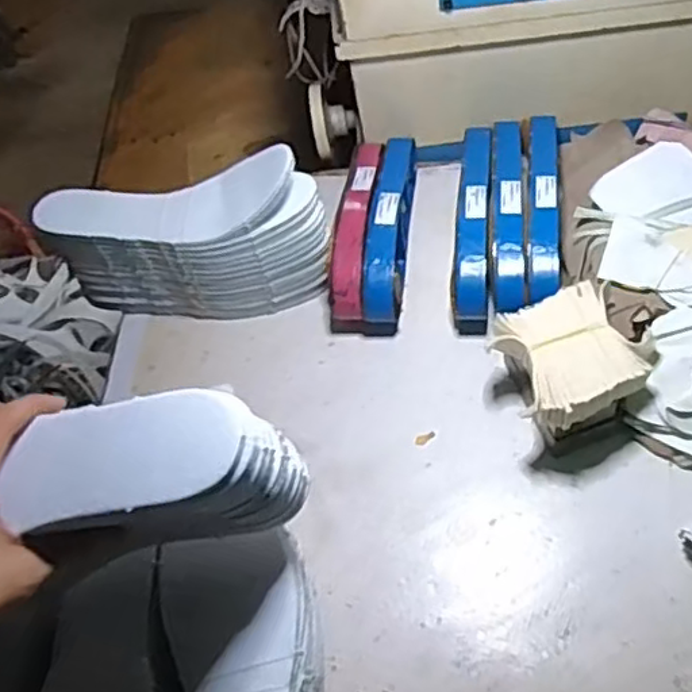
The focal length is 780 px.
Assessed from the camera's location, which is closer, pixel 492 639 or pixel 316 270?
pixel 492 639

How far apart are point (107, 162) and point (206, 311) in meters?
1.51

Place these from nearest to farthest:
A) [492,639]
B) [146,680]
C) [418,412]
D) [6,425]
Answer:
[6,425], [146,680], [492,639], [418,412]

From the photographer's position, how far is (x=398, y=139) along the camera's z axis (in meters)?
0.93

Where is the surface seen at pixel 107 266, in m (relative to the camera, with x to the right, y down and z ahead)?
(-0.244, -0.085, 0.860)

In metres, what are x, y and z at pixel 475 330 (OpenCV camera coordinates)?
(0.139, -0.017, 0.821)

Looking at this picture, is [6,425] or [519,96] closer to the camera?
[6,425]

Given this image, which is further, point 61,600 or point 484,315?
point 484,315

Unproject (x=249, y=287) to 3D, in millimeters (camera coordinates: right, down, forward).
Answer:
(-99, -65, 859)

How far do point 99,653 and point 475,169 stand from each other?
585mm

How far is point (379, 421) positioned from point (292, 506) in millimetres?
261

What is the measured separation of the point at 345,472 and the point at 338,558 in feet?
0.27

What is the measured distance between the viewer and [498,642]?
650mm

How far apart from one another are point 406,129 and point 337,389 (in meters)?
0.36

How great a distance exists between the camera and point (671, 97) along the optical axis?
3.023ft

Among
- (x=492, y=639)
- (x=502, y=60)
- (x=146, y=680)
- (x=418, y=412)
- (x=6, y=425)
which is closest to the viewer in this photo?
(x=6, y=425)

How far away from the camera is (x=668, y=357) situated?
0.69 metres

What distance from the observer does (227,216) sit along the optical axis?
0.81 m

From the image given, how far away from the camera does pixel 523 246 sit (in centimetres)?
77.1

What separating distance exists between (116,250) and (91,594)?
1.212ft

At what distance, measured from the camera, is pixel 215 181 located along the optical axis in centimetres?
83.5

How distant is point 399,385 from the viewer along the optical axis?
2.654 feet

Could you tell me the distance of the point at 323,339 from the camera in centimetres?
85.9
